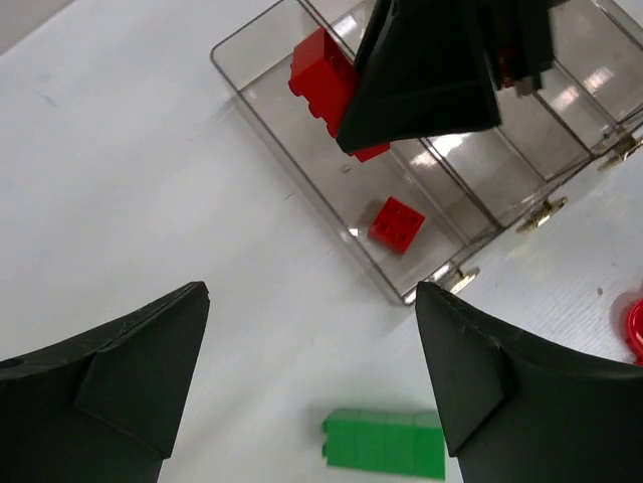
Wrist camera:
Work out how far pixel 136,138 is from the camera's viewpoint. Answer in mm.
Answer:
335 millimetres.
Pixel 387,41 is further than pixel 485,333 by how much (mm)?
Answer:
67 millimetres.
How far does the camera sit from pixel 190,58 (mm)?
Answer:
344 millimetres.
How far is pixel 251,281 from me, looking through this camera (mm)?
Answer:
313 millimetres.
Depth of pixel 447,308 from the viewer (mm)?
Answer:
111 millimetres.
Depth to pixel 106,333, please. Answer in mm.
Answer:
94 millimetres.
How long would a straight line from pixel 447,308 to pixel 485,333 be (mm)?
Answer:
20 millimetres.
